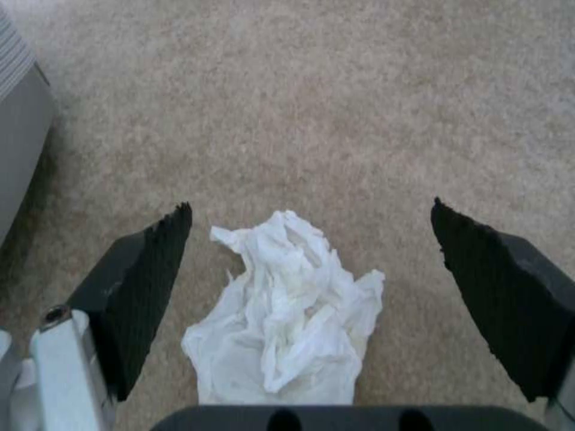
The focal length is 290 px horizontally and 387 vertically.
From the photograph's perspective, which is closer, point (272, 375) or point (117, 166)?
point (272, 375)

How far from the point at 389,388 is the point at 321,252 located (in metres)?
0.062

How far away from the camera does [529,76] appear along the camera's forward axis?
0.831 feet

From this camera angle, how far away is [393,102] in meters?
0.252

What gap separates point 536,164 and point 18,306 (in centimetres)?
36.2

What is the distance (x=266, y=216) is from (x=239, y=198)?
0.025m

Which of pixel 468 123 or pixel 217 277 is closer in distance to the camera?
pixel 217 277

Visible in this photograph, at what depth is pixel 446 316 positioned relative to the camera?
16.2cm

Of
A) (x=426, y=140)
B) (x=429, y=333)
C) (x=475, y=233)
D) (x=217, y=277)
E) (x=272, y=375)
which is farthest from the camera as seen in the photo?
(x=426, y=140)

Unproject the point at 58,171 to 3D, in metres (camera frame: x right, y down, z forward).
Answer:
(-0.203, -0.028, 0.256)

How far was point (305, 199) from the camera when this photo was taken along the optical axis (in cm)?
21.0

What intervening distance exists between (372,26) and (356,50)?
0.153ft

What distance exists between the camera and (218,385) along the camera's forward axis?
0.127 meters

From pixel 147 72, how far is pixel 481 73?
1.111 feet

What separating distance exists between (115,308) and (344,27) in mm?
329

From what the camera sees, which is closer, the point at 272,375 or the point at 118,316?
the point at 118,316

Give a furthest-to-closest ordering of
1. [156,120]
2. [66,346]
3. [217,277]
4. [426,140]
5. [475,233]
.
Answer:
[156,120] > [426,140] > [217,277] > [475,233] > [66,346]

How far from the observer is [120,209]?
0.225 metres

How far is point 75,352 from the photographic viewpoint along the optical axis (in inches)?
2.44

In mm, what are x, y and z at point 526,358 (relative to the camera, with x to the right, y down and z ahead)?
(64, 29, 77)

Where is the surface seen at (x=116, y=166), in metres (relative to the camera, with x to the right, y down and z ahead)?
(-0.147, -0.031, 0.249)

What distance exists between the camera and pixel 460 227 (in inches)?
4.13

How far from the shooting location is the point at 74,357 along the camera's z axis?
0.061 metres
